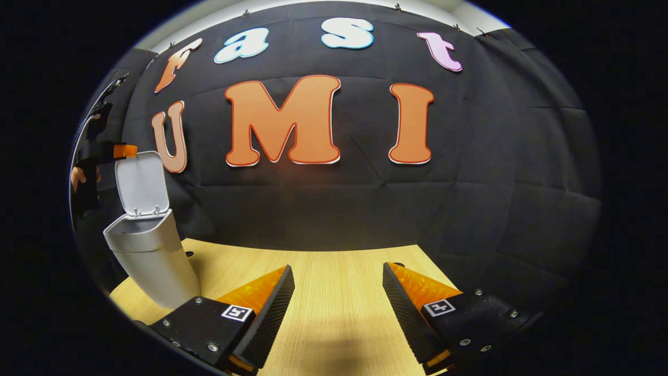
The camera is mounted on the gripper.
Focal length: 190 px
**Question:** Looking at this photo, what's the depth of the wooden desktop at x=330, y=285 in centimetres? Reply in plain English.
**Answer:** About 46 centimetres.

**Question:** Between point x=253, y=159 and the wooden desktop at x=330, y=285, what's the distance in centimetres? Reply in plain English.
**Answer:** Approximately 49 centimetres.

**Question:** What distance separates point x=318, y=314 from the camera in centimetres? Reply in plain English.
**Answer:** Close to 34 centimetres.

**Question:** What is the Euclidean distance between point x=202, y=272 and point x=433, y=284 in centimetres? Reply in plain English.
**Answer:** It's about 66 centimetres.

